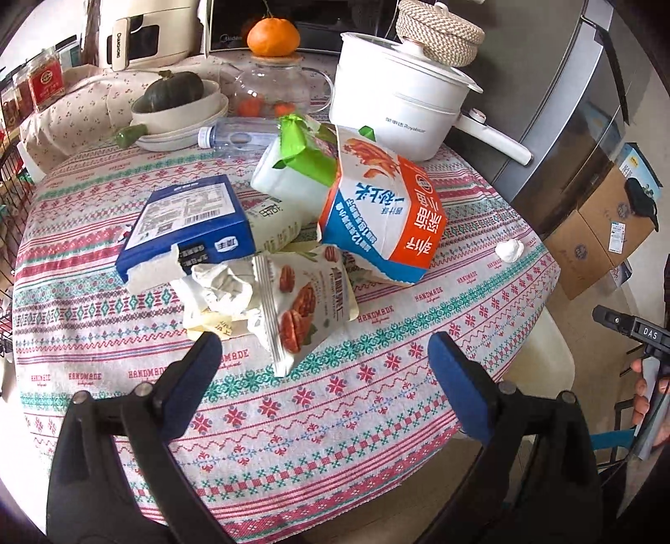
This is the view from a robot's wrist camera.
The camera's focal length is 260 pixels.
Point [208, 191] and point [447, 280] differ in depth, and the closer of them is point [208, 191].
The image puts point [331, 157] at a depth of 18 centimeters.
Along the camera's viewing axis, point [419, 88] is 27 centimeters out.
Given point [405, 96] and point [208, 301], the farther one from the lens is point [405, 96].
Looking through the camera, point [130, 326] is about 18 centimeters away.
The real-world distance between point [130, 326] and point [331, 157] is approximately 22 centimeters.
